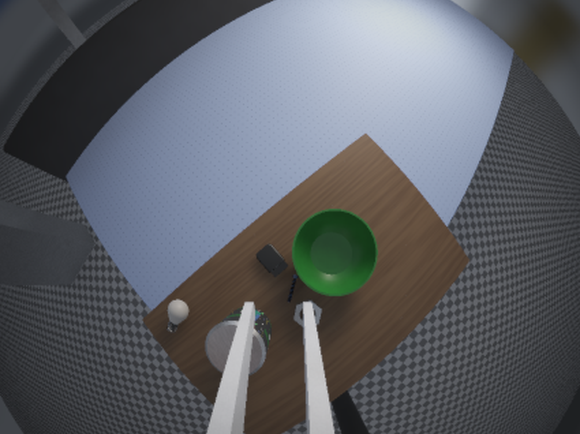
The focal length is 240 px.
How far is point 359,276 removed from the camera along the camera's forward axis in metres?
0.341

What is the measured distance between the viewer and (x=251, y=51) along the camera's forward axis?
0.467 m

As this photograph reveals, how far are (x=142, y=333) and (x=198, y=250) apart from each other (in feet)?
4.074

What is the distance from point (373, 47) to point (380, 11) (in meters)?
0.239

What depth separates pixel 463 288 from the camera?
3.926 ft

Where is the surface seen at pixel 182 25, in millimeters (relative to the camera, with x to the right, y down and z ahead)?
(-255, -461, 401)

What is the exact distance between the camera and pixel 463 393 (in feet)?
3.386

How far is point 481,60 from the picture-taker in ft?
1.652

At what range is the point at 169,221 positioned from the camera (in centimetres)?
38.3

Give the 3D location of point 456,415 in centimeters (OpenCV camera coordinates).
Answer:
(121.7, 142.1, 99.1)

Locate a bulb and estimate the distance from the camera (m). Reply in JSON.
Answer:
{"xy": [176, 314], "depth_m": 0.317}

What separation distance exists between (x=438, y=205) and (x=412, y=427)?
1636mm

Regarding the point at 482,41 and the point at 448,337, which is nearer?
the point at 482,41

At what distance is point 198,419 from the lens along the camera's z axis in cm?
101.9

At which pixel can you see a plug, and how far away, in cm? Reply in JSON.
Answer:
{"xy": [272, 259], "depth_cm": 36.0}

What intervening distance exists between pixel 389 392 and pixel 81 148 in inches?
69.60

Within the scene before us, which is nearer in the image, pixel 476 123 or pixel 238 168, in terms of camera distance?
pixel 238 168

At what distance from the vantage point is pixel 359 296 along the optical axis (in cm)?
35.8

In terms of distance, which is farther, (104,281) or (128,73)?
(104,281)

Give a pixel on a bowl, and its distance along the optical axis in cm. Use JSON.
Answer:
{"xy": [335, 251], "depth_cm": 37.0}

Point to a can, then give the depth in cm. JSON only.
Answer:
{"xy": [225, 335], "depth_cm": 24.4}
